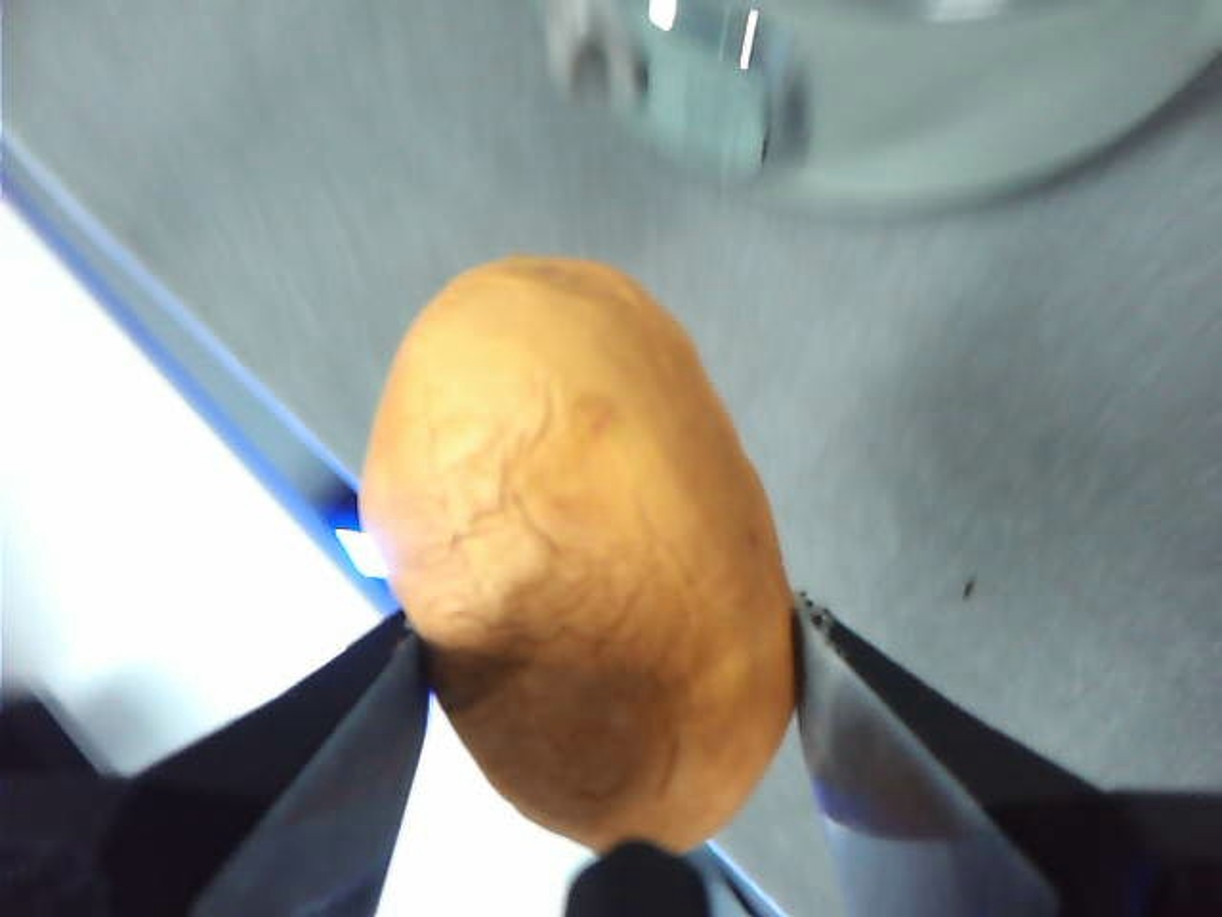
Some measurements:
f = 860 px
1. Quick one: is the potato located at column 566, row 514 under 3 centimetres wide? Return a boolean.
false
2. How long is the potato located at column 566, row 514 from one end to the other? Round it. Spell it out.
eight centimetres
